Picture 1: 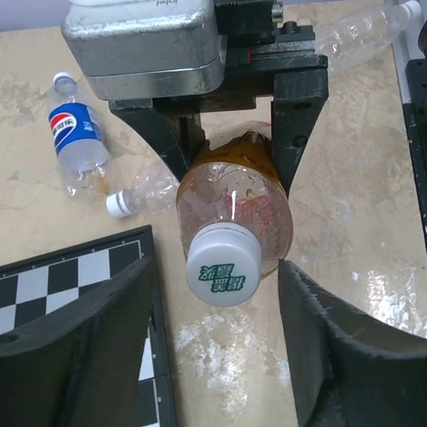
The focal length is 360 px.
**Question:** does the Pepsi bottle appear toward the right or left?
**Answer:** left

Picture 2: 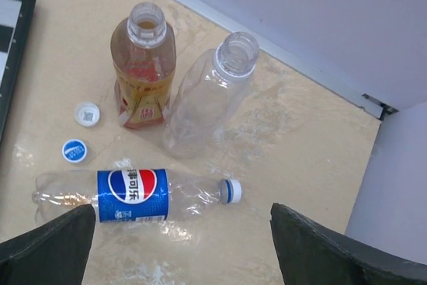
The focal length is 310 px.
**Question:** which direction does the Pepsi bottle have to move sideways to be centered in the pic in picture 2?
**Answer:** right

